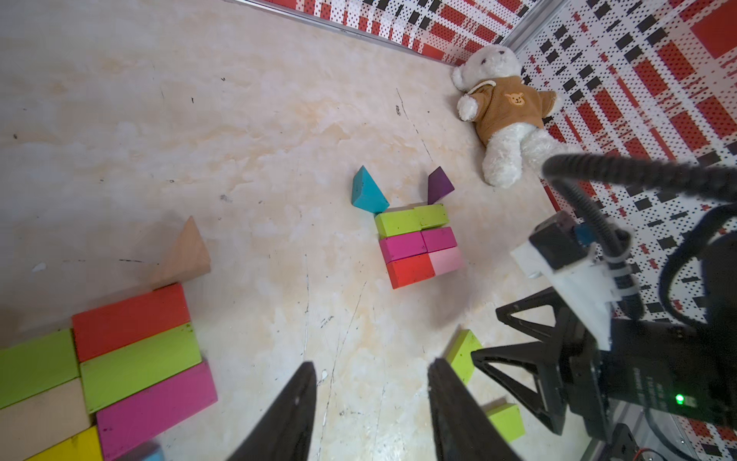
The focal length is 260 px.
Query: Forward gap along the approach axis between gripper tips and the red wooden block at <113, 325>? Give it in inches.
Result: 3 in
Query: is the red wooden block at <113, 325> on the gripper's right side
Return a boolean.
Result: False
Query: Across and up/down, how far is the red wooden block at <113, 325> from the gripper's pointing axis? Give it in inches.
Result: 7 in left, 2 in down
